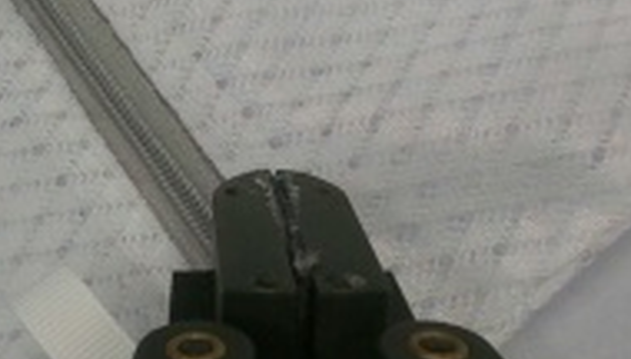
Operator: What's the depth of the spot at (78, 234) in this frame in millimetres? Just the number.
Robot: 117
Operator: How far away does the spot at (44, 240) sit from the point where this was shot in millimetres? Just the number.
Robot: 117
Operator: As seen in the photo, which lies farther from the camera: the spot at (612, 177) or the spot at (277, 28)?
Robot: spot at (277, 28)
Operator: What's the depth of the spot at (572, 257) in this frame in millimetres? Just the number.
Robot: 114
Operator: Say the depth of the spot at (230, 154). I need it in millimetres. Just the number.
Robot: 127
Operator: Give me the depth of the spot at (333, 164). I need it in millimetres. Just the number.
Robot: 126
